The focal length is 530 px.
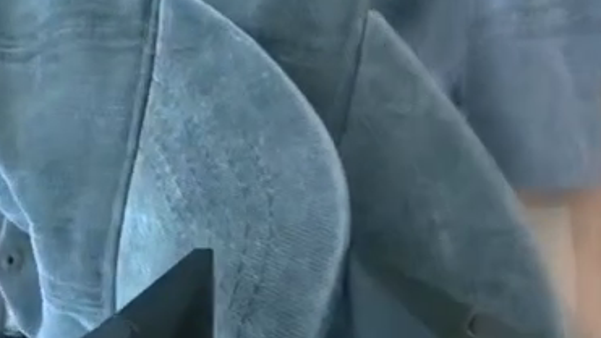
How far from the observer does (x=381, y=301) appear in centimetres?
8.4

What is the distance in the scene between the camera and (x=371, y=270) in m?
0.093

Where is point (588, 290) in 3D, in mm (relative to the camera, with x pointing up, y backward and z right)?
(-48, -219, 112)

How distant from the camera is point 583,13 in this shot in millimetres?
221

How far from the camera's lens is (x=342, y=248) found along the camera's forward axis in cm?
10.0

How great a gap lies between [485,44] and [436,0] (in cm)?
3.3

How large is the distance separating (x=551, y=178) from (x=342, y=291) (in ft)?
0.509

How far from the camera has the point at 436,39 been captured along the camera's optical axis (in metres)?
0.255

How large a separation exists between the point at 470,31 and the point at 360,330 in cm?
18.6

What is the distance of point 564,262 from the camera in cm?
22.7

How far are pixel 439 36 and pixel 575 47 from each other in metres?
0.056

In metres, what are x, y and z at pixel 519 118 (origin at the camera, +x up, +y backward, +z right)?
(0.021, -0.231, 0.089)

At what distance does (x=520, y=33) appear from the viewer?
0.231m

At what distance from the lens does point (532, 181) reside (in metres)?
0.228

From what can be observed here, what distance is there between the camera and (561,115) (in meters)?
0.223

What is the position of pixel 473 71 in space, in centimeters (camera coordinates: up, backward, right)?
(4.3, -24.3, 7.5)
